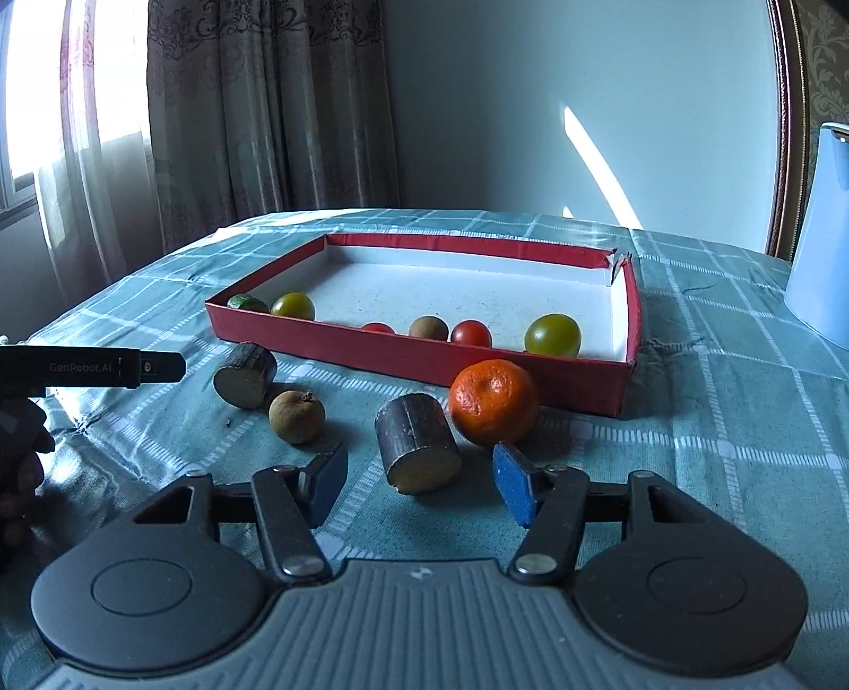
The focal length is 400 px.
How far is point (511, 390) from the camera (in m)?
0.179
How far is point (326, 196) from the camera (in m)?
1.110
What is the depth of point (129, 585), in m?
0.042
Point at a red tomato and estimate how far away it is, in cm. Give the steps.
Location: (470, 331)
Edge pixels: (452, 330), (490, 334)
Apparent span = sqrt((490 - 452)**2 + (334 - 330)**2) = 38 px
True span ~ 2.4 cm
Depth = focal length * true span / apparent span = 400 * 2.4 / 38 = 25.3 cm
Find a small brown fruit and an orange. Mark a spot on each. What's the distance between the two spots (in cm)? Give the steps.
Small brown fruit: at (296, 415), depth ~ 19.4 cm
Orange: at (493, 398), depth ~ 17.9 cm
Difference across the image ~ 9.7 cm
Depth difference = 19.4 - 17.9 = 1.5 cm
Straight-line distance = sqrt(difference across the image**2 + depth difference**2) = sqrt(9.7**2 + 1.5**2) = 9.8 cm
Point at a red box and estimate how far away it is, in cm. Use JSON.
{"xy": [358, 278], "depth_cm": 39.0}
